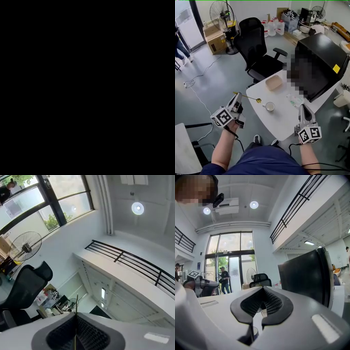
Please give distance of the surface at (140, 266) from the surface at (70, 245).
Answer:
2.73 meters.
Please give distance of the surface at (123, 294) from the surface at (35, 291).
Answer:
3.03 meters.
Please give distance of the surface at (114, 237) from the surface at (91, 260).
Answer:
2.14 meters.
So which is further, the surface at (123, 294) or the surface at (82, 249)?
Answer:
The surface at (82, 249).
